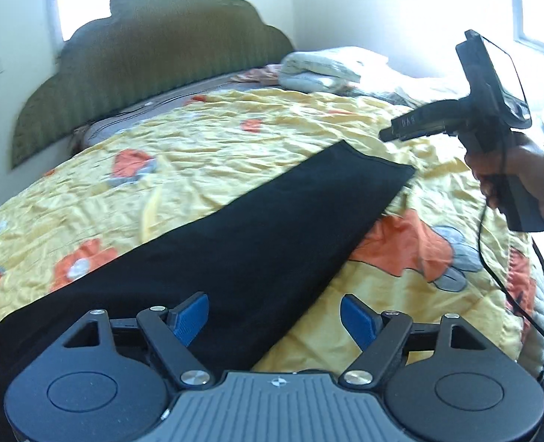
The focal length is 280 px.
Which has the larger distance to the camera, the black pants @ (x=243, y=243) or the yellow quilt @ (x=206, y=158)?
the yellow quilt
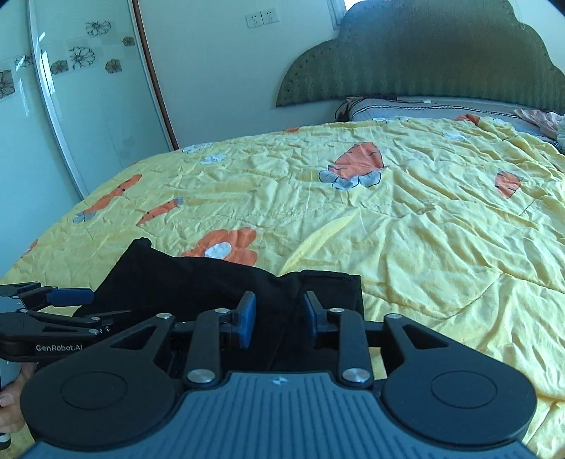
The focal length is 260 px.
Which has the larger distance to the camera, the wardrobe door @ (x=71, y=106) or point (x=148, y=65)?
point (x=148, y=65)
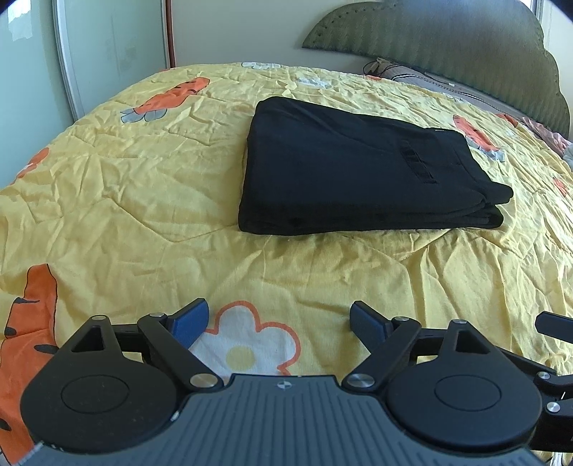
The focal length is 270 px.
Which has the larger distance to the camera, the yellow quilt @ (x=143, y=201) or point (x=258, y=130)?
point (x=258, y=130)
